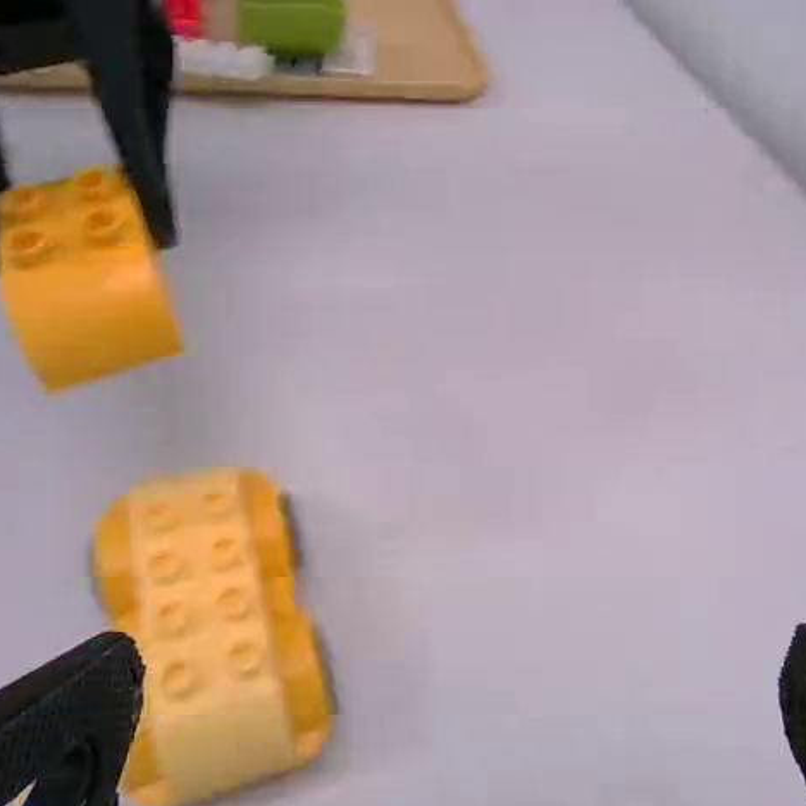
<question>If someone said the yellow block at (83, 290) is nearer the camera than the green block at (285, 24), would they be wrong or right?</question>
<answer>Right.</answer>
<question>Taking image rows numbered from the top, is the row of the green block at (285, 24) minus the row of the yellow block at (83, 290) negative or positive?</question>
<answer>Negative.</answer>
